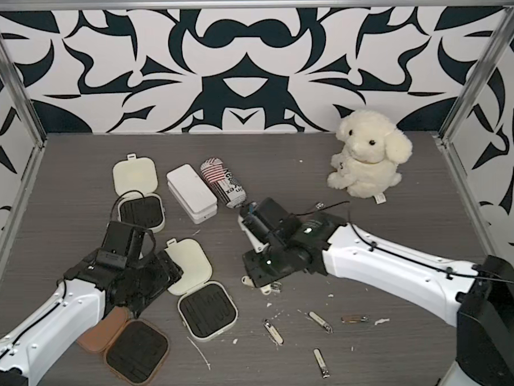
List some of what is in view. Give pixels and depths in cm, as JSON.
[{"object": "flag pattern can", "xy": [232, 192], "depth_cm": 106.2}]
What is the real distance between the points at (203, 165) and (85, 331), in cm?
61.1
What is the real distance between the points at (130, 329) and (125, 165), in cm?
42.6
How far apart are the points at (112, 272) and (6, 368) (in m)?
0.21
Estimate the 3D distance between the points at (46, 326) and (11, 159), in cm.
73.9
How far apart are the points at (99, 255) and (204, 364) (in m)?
0.33
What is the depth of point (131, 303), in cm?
79.2
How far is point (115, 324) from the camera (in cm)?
87.2
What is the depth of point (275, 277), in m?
0.76
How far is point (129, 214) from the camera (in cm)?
105.4
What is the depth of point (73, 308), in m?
0.56
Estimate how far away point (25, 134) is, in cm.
123.4
